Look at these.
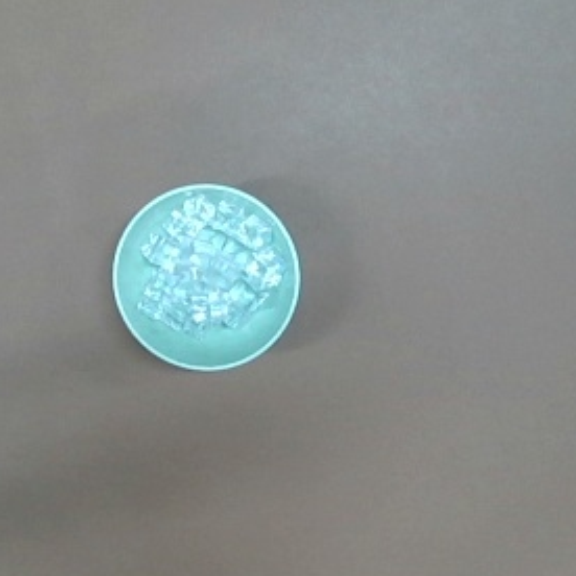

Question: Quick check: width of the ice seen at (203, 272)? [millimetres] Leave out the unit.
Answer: 98

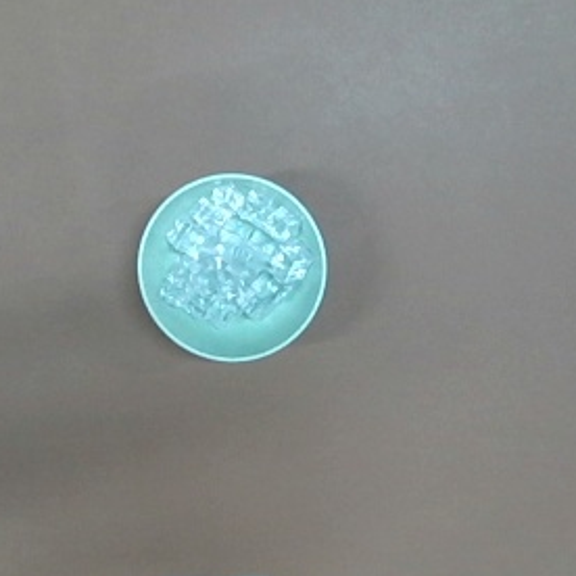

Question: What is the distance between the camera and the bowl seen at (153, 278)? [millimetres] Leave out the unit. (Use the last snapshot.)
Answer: 587

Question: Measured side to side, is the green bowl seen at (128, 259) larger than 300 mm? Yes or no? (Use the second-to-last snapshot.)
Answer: No

